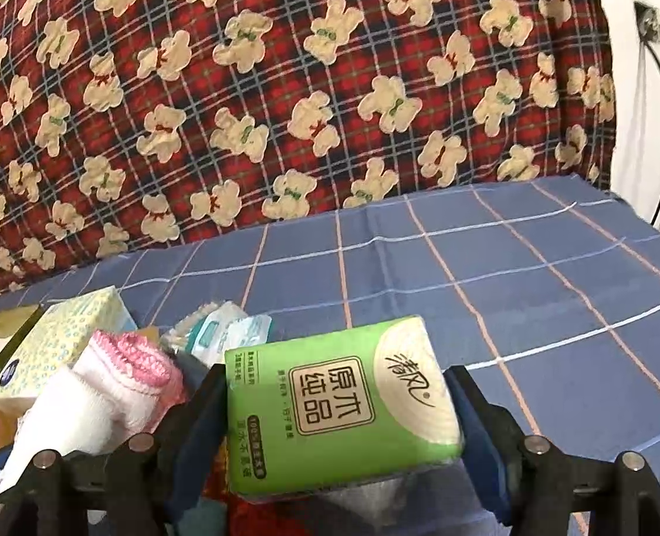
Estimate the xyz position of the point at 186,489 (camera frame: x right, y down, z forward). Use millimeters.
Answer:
(-34, 52, 69)

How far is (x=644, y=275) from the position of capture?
0.216 meters

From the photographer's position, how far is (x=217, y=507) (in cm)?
11.9

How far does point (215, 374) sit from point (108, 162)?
0.419 metres

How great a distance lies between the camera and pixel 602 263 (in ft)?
0.811

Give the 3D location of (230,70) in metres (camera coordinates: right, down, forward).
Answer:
(-0.116, -0.229, 0.360)

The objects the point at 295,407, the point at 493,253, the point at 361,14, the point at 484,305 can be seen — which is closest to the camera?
the point at 295,407

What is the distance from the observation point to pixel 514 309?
0.759 ft

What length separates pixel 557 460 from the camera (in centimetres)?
6.2

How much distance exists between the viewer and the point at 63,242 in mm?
442

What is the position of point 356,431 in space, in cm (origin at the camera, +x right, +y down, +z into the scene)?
(0.7, 4.4, 8.9)

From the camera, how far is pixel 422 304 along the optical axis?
0.847 ft

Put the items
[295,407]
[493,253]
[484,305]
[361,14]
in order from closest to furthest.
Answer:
[295,407]
[484,305]
[493,253]
[361,14]

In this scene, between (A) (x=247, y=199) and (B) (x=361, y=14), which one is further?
(A) (x=247, y=199)

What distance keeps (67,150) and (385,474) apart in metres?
0.511

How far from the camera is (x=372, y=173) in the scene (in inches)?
17.40

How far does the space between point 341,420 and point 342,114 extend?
0.383 metres

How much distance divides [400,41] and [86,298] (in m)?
0.419

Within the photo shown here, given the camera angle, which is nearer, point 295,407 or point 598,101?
point 295,407

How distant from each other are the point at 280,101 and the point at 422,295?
28.2 centimetres

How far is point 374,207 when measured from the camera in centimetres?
43.1

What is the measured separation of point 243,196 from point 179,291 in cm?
16.0
